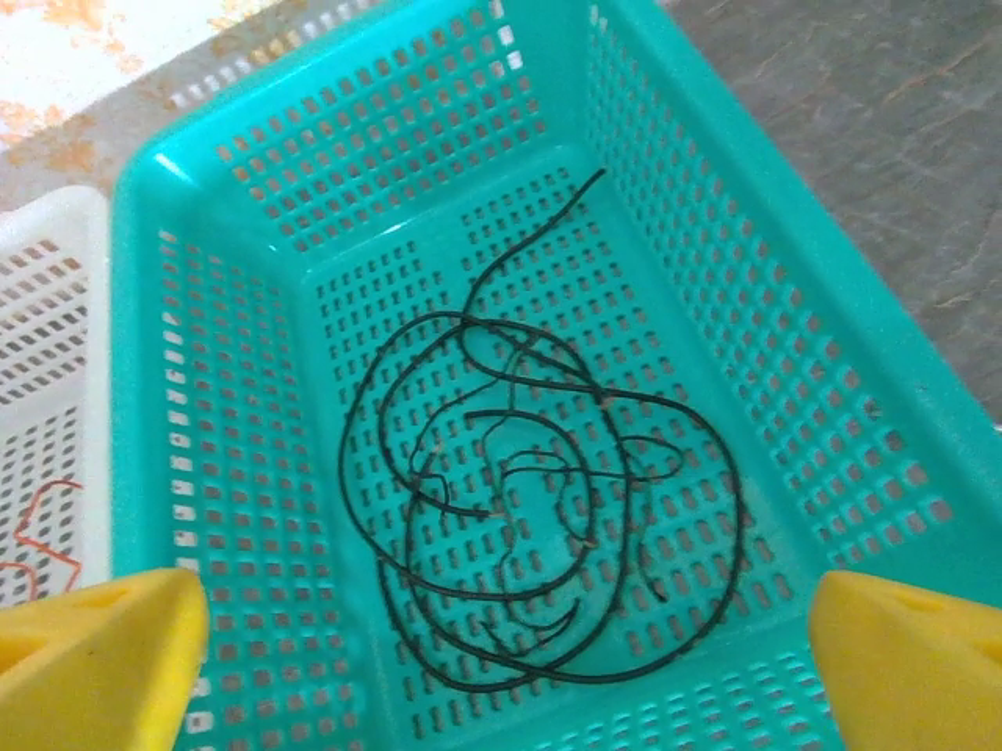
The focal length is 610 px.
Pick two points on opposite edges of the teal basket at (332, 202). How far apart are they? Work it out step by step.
Physical size ~ 29.0 cm
Opposite edges: (115, 375), (954, 375)
Size in the image = 954 - 115 = 839 px
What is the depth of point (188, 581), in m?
0.089
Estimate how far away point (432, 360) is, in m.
0.330
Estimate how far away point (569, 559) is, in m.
0.266
